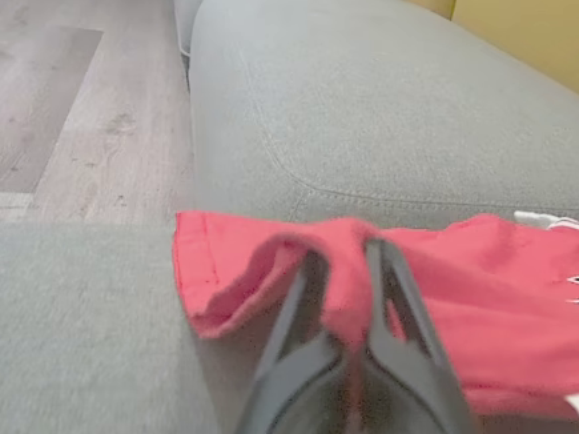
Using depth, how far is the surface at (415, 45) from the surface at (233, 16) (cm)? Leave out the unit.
34.1
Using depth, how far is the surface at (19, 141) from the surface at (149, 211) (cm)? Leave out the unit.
36.6
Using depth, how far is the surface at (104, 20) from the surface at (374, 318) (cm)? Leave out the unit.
244.6
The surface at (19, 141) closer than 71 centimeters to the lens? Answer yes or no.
No
